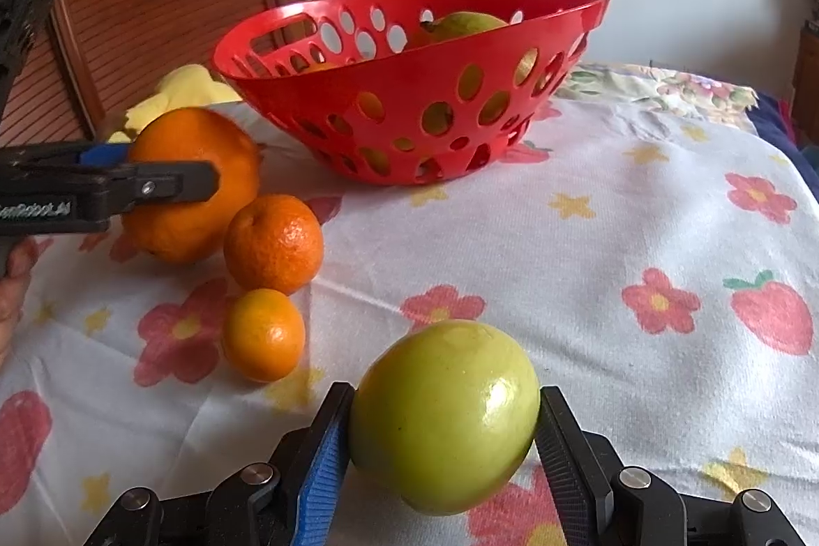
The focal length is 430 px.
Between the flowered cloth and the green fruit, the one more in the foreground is the green fruit.
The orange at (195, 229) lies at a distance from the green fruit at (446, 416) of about 160 mm.
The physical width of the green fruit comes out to 45 mm.
